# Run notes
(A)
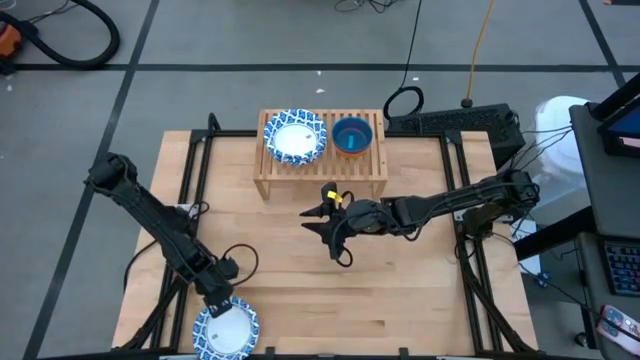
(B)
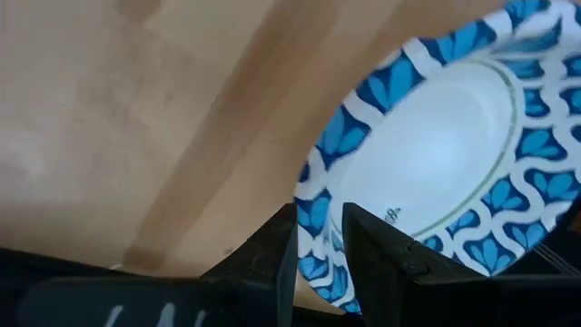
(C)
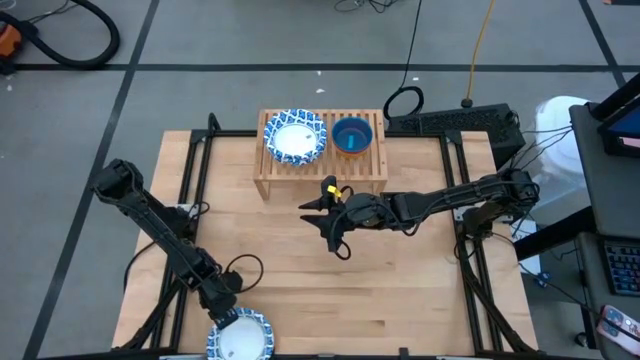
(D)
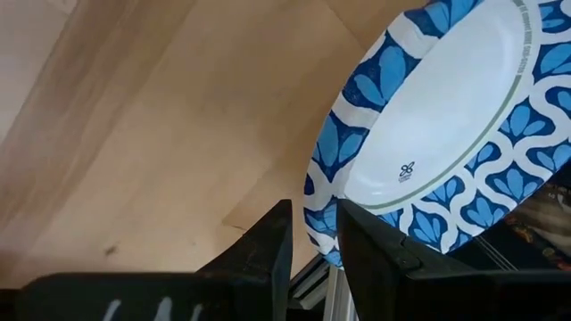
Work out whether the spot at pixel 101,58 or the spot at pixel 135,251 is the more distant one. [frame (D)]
the spot at pixel 135,251
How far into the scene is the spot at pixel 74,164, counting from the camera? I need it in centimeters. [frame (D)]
11.5 centimetres
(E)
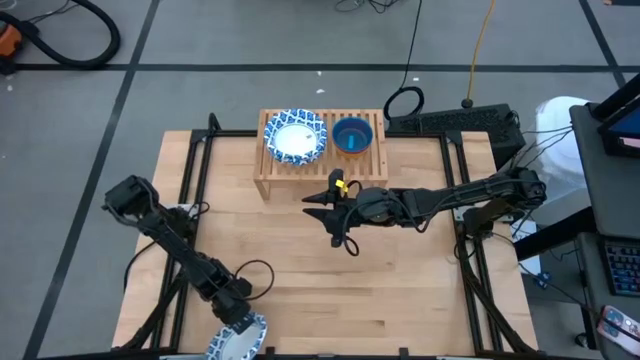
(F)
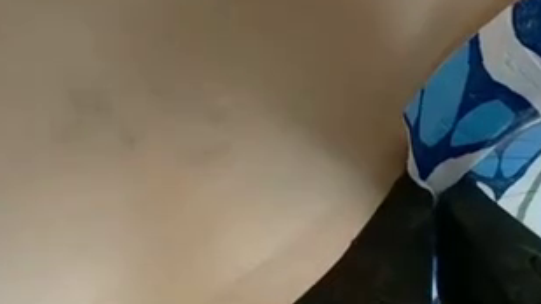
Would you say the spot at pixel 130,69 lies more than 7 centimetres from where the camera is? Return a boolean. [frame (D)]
true
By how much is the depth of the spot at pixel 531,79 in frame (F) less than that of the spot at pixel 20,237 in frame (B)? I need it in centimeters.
6.7 centimetres
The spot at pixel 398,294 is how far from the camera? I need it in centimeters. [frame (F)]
6.1 centimetres
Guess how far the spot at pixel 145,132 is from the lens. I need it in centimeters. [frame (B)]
13.7 centimetres
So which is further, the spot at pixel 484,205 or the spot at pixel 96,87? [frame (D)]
the spot at pixel 484,205
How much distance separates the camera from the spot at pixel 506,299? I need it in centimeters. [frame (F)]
5.9 centimetres
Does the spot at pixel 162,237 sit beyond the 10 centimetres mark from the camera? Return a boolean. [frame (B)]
true
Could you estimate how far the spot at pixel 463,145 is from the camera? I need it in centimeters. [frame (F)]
8.7 centimetres
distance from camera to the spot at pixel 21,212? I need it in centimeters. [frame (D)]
11.9 centimetres
